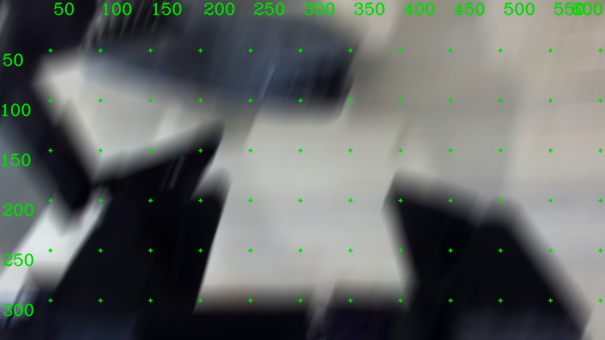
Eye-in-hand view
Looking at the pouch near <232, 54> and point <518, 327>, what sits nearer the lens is point <518, 327>.
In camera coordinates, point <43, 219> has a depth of 529 millimeters.
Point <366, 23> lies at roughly 329 millimeters from the camera.
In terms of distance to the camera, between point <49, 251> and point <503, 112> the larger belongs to point <49, 251>.
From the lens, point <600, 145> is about 343 millimeters away.
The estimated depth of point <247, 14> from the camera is 298 millimeters.
